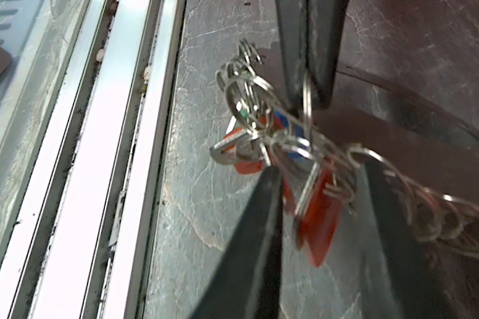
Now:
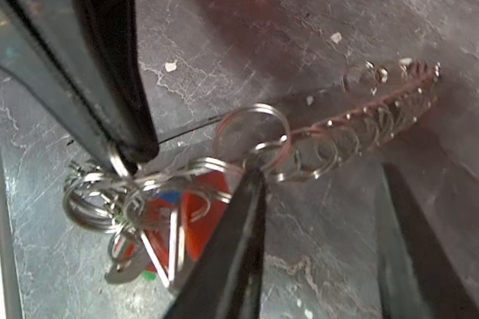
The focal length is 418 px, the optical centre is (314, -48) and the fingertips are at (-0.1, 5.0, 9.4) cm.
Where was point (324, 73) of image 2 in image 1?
out of view
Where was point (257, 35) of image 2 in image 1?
[446, 13]
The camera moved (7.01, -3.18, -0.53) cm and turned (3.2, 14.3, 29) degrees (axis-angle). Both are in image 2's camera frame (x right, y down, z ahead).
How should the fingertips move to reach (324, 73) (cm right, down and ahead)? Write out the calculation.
Same point in image 1: out of view, so can't triangulate
Estimated depth ≈ 26.5 cm
Right of the camera ≈ 0.6 cm
Down from the camera ≈ 7.2 cm
From the fingertips = (right, down, depth) - fingertips = (0.6, 7.2, 26.5) - (-0.1, 5.0, 9.4) = (0.7, 2.2, 17.1) cm
Between the fingers? no
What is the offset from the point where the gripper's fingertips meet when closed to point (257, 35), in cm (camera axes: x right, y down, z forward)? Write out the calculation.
Same point in image 1: (446, 13)
Lens distortion: small
Without the rotation = (446, 13) rotated by (-3.2, -14.3, -29) degrees = (360, -11)
Shift in x = 360 - 257 = 103 px
Pixels from centre = 360 - 314 = 46 px
Depth = (focal length · move right - pixels from centre · move ahead) / shift = (418 · 7.01 - 46 · (-0.53)) / 103 = (2930.18 - (-24.38)) / 103 = 2954.56 / 103 = 28.7 cm
Right of the camera ≈ -3.9 cm
Down from the camera ≈ 5.3 cm
From the fingertips = (right, down, depth) - fingertips = (-3.9, 5.3, 28.7) - (-0.1, 5.0, 9.4) = (-3.8, 0.3, 19.3) cm
Between the fingers? no
